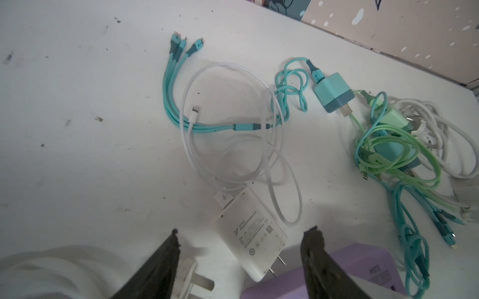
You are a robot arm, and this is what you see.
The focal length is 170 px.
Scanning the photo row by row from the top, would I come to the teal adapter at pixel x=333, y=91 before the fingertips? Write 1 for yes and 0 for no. 1
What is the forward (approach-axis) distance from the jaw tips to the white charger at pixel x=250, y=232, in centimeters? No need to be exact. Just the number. 4
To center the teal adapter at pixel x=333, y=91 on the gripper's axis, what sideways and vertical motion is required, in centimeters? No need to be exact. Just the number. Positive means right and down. +14, -4
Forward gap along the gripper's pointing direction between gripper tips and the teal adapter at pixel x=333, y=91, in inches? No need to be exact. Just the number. 7
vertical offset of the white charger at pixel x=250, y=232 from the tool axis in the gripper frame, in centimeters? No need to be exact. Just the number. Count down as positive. +4
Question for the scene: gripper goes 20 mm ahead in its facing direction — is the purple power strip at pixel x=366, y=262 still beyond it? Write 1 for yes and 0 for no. 1
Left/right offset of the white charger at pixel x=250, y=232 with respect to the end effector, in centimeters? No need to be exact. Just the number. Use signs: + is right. +1
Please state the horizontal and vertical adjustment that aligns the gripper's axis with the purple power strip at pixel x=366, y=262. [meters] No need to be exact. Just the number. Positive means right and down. +0.13, +0.08
